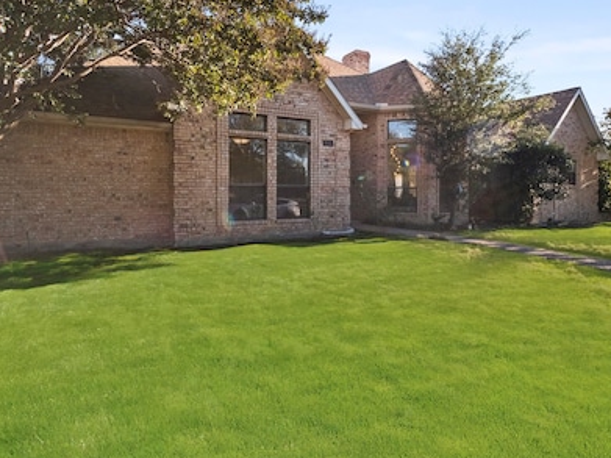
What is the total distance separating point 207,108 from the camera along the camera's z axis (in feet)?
41.1

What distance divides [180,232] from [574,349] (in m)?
9.84

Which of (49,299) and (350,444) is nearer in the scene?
(350,444)

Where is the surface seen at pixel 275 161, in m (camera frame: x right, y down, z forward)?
(-0.86, -1.98, 13.88)

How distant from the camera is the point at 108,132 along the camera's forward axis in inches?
476

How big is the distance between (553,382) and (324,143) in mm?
11441

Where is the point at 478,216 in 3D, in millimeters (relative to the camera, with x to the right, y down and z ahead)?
(6583, -509, 18112)

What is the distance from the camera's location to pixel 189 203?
12654 millimetres

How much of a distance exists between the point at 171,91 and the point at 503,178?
12266mm

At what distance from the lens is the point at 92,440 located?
3.29m

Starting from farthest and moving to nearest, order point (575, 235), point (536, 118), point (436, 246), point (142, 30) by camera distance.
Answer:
1. point (536, 118)
2. point (575, 235)
3. point (436, 246)
4. point (142, 30)

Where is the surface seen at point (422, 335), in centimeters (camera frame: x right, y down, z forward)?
(128, 115, 531)

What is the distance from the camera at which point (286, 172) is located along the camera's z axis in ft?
46.5

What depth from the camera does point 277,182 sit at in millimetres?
13991

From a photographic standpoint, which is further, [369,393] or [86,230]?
[86,230]

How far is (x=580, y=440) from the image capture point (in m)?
3.14

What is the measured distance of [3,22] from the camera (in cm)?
649

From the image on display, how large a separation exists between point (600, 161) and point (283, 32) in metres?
19.2

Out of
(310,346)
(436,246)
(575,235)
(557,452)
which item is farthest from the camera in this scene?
(575,235)

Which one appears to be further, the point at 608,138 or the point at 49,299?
the point at 608,138

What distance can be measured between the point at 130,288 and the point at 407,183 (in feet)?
38.5

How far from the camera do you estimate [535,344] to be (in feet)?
16.2

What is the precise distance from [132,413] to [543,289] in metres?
6.18
